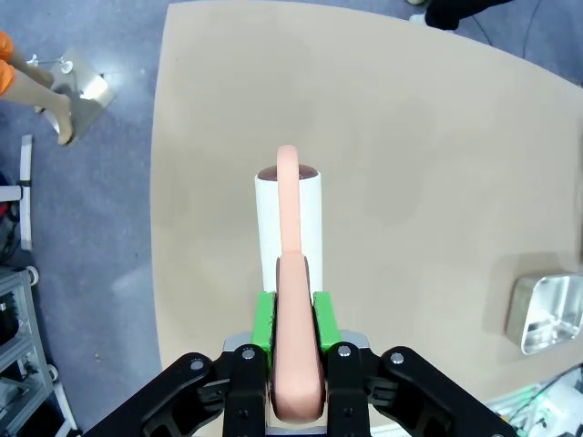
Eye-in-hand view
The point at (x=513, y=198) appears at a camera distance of 427 millimetres.
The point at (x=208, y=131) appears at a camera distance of 366 millimetres.
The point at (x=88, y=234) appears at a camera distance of 1192 millimetres.
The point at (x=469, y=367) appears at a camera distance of 445 millimetres.
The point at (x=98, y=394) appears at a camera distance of 1256 millimetres.
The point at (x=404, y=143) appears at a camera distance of 396 millimetres.
